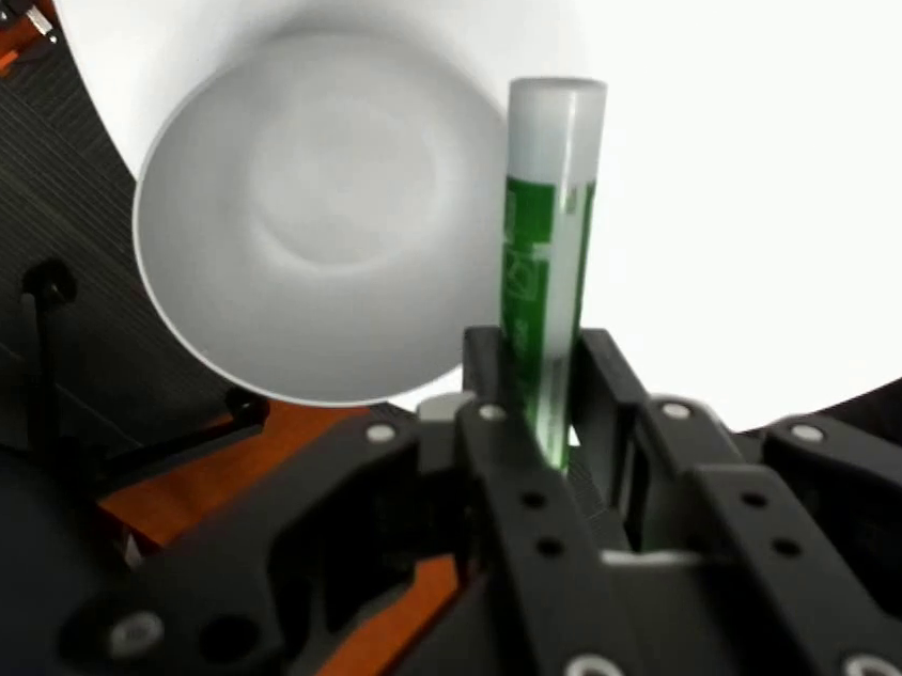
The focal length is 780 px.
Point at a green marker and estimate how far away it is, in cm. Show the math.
Location: (555, 103)
Edges: (502, 270), (582, 275)
Size in the image = √((582 − 502)² + (275 − 270)²) = 80 px
True size ≈ 1.5 cm
Distance from the camera = focal length × true size / size in the image = 780 × 1.5 / 80 = 14.6 cm
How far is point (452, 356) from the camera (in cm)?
36.0
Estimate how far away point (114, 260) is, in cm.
123.4
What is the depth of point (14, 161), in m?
1.138
